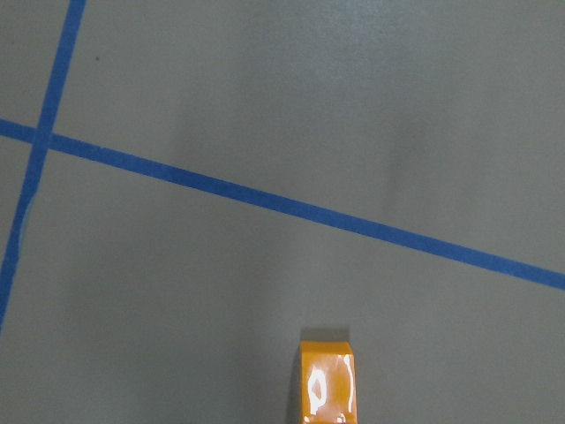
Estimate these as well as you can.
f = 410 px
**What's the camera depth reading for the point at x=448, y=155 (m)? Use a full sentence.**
From the viewpoint of this photo, the point at x=448, y=155 is 0.258 m away.

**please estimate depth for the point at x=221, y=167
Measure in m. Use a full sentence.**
The point at x=221, y=167 has a depth from the camera of 0.257 m.

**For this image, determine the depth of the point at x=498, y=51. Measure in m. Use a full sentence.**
Seen from the camera, the point at x=498, y=51 lies at a depth of 0.255 m.

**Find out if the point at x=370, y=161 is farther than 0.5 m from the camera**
Nope.

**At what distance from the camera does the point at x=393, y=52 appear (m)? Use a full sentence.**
In this image, the depth of the point at x=393, y=52 is roughly 0.255 m.

